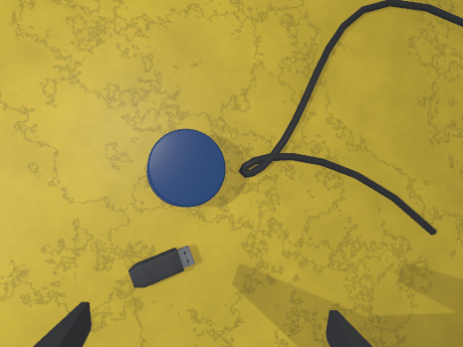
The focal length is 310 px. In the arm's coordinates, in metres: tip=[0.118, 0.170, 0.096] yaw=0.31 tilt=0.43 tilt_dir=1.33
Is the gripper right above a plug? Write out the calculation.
Plug: at (160, 266)
Going straight down, the gripper lands at: (179, 271)
Offset right in the image ≈ -0.014 m
Offset up in the image ≈ 0.006 m
Image right, in the arm's axes = (cos(yaw), sin(yaw)) = (cos(0.31), sin(0.31)) = (0.952, 0.305)
Image up, in the arm's axes = (-sin(yaw), cos(yaw)) = (-0.305, 0.952)
Move = offset right * image right + offset up * image up = -0.014 * (0.952, 0.305) + 0.006 * (-0.305, 0.952) = (-0.015, 0.001) m
New position = tip + move = (0.118, 0.170) + (-0.015, 0.001) = (0.103, 0.171) m
Distance to move = sqrt((-0.015)^2 + 0.001^2) = 0.015 m
Lined up (within 0.02 m)? 0.015 < 0.02, so yes
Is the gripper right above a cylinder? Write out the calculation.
Cylinder: at (185, 168)
Going straight down, the gripper lands at: (179, 271)
Offset right in the image ≈ -0.001 m
Offset up in the image ≈ 0.074 m
Image right, in the arm's axes = (cos(yaw), sin(yaw)) = (cos(0.31), sin(0.31)) = (0.952, 0.305)
Image up, in the arm's axes = (-sin(yaw), cos(yaw)) = (-0.305, 0.952)
Move = offset right * image right + offset up * image up = -0.001 * (0.952, 0.305) + 0.074 * (-0.305, 0.952) = (-0.024, 0.070) m
New position = tip + move = (0.118, 0.170) + (-0.024, 0.070) = (0.094, 0.240) m
Distance to move = sqrt((-0.024)^2 + 0.070^2) = 0.074 m
Lined up (within 0.02 m)? 0.074 >= 0.02, so no
